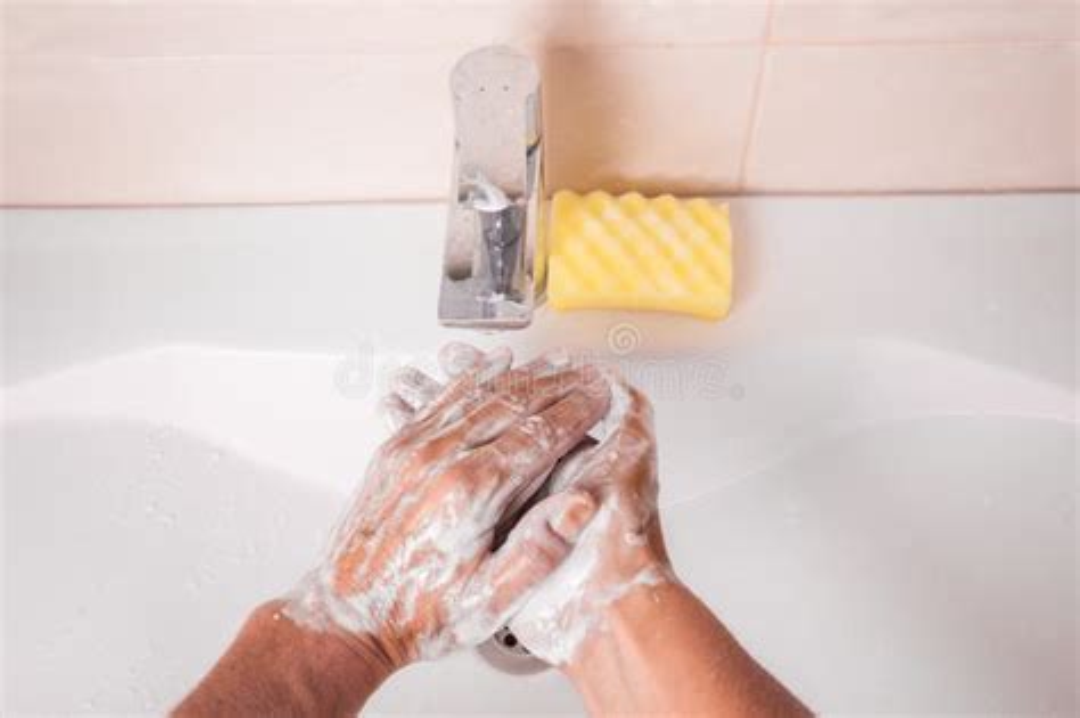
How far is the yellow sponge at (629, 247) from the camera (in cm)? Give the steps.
Edge pixels: (547, 248), (733, 259)
Real size ≈ 11.8 cm
Size in the image = √((733 - 547)² + (259 - 248)²) = 186 px
Focal length ≈ 1020 px
Distance from the camera = focal length × real size / size in the image = 1020 × 11.8 / 186 = 64.7 cm
